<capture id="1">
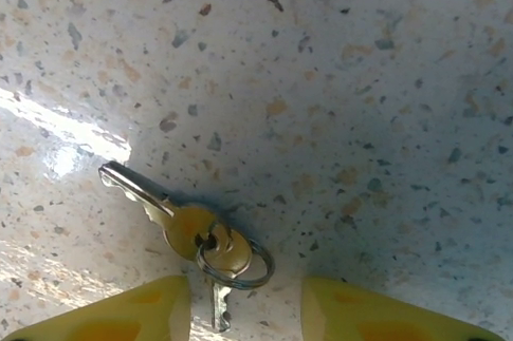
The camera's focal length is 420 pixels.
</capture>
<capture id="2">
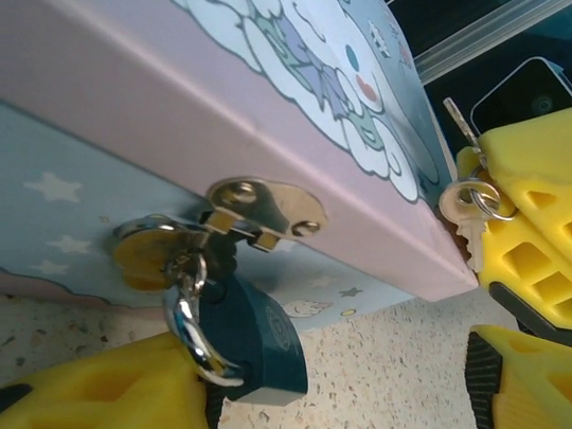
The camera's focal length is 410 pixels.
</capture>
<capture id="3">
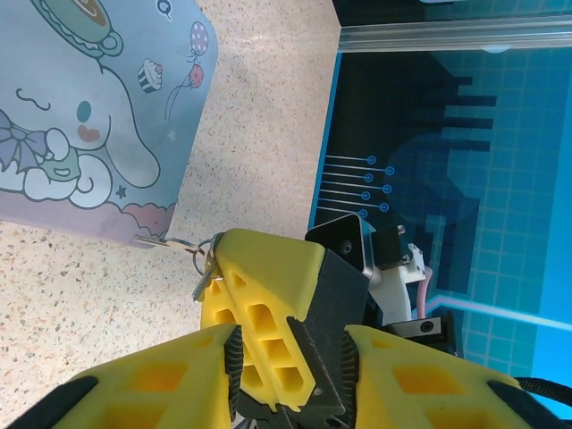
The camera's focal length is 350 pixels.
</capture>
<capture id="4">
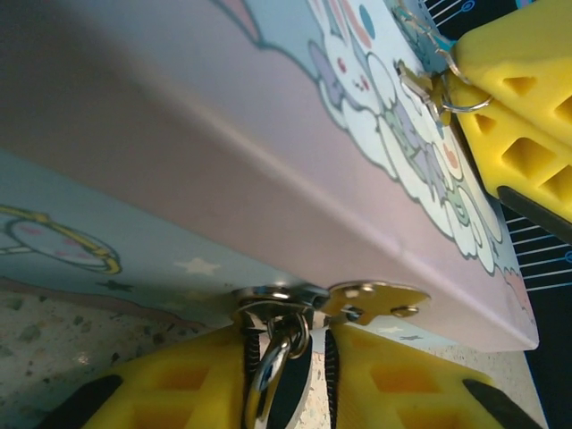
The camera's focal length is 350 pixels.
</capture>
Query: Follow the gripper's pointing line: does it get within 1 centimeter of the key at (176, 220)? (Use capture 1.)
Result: No.
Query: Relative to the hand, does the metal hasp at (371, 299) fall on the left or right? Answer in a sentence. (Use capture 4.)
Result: Measured against the claw, the metal hasp at (371, 299) lies right.
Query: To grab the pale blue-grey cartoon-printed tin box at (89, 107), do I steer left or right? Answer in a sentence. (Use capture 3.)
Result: With respect to the fingers, the pale blue-grey cartoon-printed tin box at (89, 107) is located on the left.
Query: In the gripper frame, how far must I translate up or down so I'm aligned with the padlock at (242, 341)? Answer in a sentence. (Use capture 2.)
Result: In the gripper's frame, the padlock at (242, 341)'s up/down displacement from the approach line is 1.3 centimeters up.
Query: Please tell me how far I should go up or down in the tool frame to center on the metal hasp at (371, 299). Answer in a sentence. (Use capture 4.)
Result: In gripper coordinates, the vertical delta from the gripper's pointing axis to the metal hasp at (371, 299) is 2.7 centimeters up.
